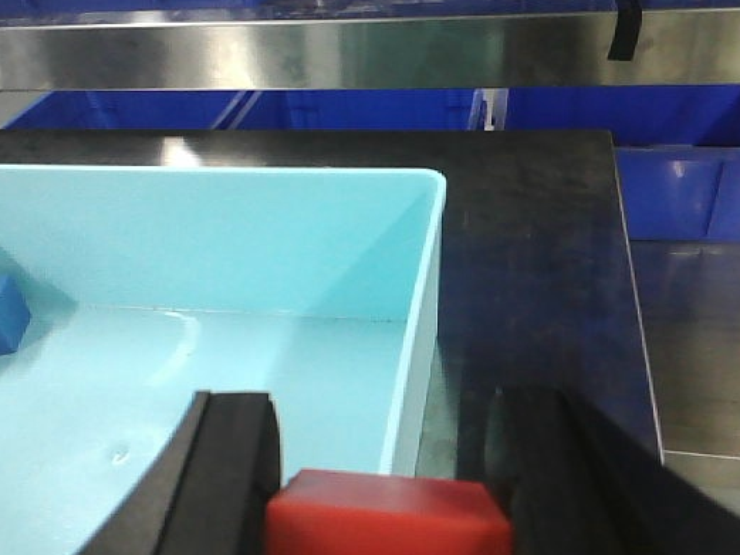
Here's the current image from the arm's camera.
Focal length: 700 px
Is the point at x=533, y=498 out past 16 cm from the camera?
No

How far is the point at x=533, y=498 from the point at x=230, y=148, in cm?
58.2 cm or so.

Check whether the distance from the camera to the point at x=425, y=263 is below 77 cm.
Yes

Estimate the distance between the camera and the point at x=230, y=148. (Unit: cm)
63.1 cm from the camera.

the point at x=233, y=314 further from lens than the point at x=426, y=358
Yes

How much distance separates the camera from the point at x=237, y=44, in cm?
The depth is 58.6 cm.

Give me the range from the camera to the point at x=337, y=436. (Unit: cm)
That's 36.5 cm.

